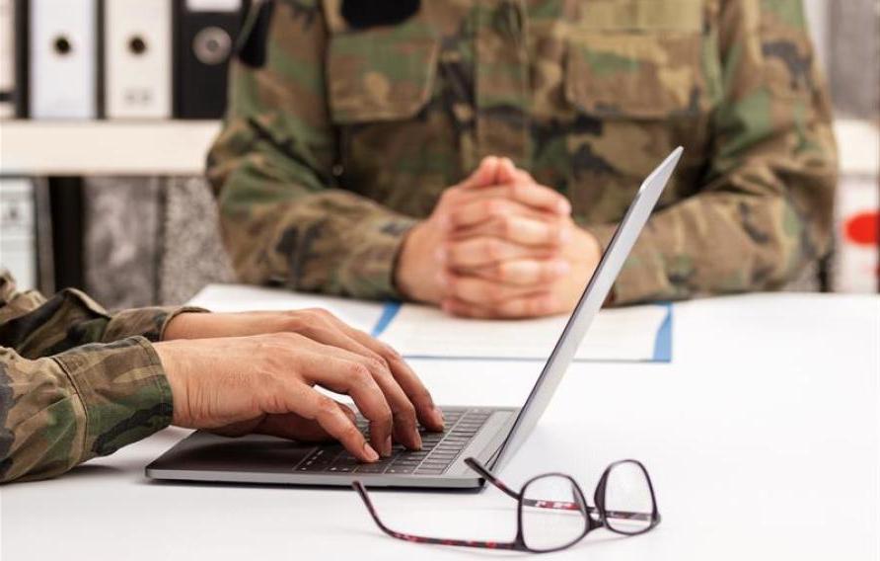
Query: I need to know which of the eyeglasses and the blue folder is farther from the camera.
Result: The blue folder.
Query: From the viewpoint of this shot, is pixel (480, 319) under 0.75 metres away?
Result: No.
Query: Camera-to-silver laptop lid range? In metres, please.
Result: Around 1.25 metres.
Query: What's the distance from my viewpoint to pixel (795, 151)? In metres, please.
Result: Around 2.08 metres.
Query: Judge whether the laptop lies more than 3 metres away from the camera.
Result: No.
Query: Which is further into the scene, pixel (774, 196) or the laptop keyboard?
Result: Pixel (774, 196).
